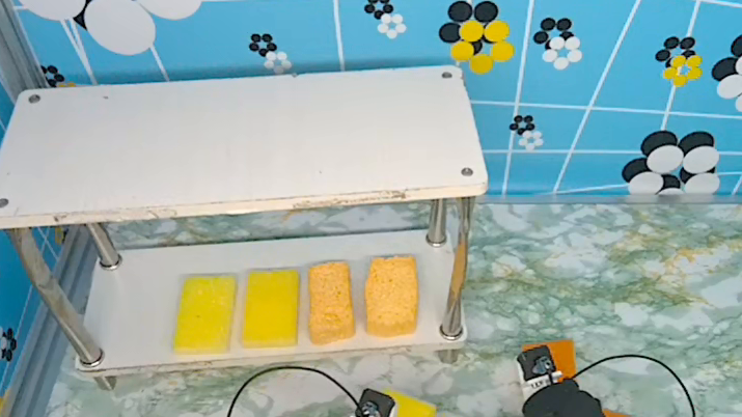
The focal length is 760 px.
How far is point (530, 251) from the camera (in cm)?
116.3
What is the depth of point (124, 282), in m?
1.08
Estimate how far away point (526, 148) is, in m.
1.21
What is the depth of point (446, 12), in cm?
102.7
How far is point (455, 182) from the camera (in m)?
0.77
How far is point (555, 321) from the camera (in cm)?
108.6
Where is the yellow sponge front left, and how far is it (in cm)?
(270, 296), 101.7 cm
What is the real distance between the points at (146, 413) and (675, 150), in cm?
87.5
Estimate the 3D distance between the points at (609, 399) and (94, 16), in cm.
84.8
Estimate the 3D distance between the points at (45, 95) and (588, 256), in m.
0.77
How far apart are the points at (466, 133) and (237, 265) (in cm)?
40.9
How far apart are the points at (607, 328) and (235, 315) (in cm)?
51.5
